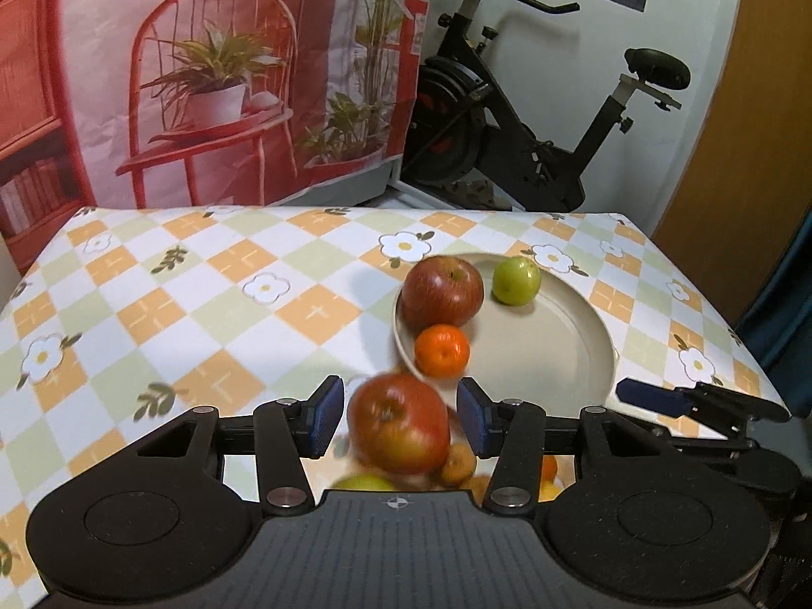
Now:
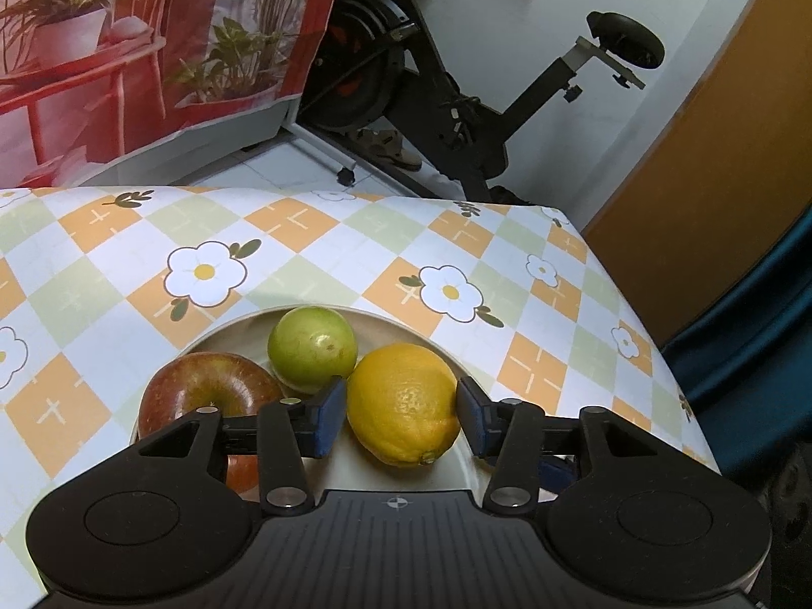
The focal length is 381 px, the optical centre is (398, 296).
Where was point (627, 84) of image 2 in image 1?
[668, 107]
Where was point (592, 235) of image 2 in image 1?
[659, 233]
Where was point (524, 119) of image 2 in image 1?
[591, 154]
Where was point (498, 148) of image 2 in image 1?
[575, 182]
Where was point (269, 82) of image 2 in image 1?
[377, 145]
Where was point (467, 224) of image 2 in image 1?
[557, 224]
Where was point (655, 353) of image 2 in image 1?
[704, 300]
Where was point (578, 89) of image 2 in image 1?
[629, 120]
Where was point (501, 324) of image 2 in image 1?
[586, 274]
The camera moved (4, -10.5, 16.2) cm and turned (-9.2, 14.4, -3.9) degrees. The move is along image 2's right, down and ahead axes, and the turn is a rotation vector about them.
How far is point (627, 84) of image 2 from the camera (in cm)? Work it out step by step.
Match in image 1: (668, 107)
Lens distortion: too large to triangulate
Estimated depth ≈ 70.3 cm
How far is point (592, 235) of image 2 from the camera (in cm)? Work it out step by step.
Match in image 1: (659, 233)
Lens distortion: too large to triangulate
Estimated depth ≈ 68.0 cm
